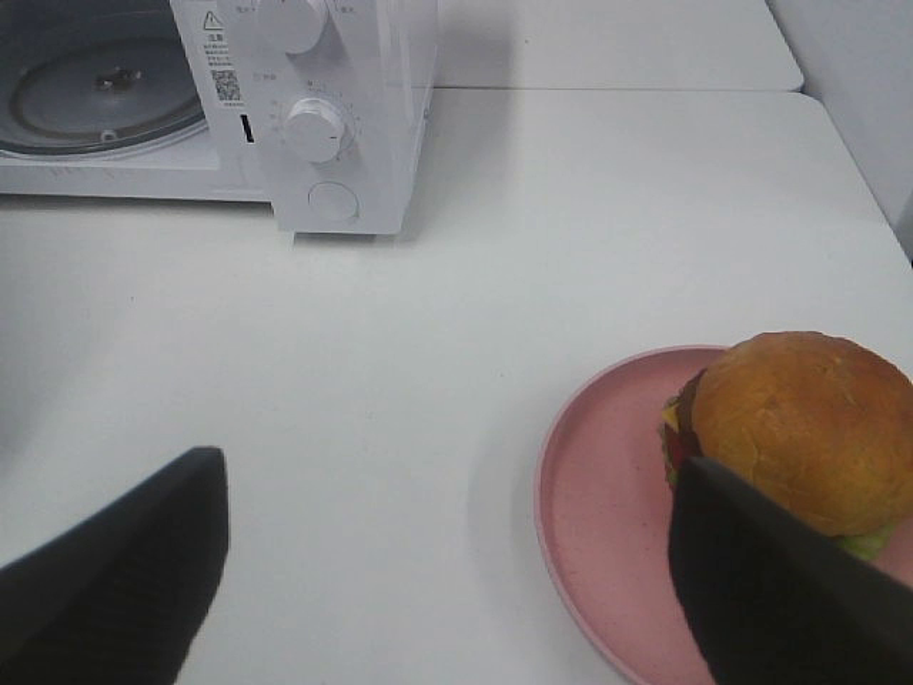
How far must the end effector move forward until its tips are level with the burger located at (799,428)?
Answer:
156 mm
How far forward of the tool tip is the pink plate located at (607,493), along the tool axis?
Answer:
214 mm
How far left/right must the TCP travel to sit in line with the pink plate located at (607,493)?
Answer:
Right 83 mm
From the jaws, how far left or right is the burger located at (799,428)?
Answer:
Right 144 mm
